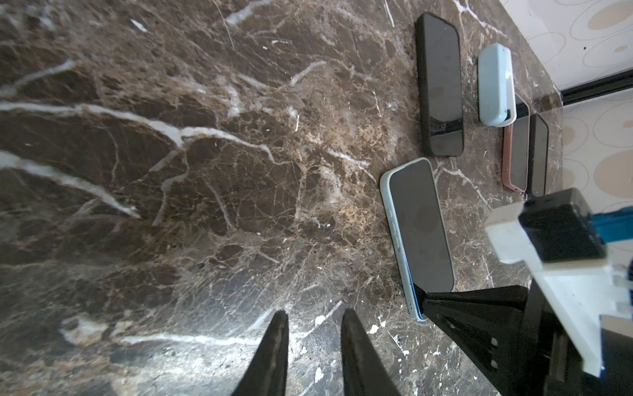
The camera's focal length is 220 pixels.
closer to camera (the spot at (308, 215) vs the marble table at (171, 172)) - the marble table at (171, 172)
closest to lens, the spot at (373, 349) or the spot at (575, 276) - the spot at (373, 349)
spatial distance the marble table at (171, 172) to the spot at (559, 361) - 25 centimeters
the spot at (559, 361) observed depth - 13 centimeters
spatial distance the spot at (157, 309) to the spot at (395, 34) - 30 centimeters
the spot at (524, 216) vs the spot at (395, 34) farther - the spot at (395, 34)
estimated 3D distance, the spot at (373, 349) to the spot at (524, 216) - 13 centimeters
lens-to-spot at (157, 309) distance - 12 centimeters
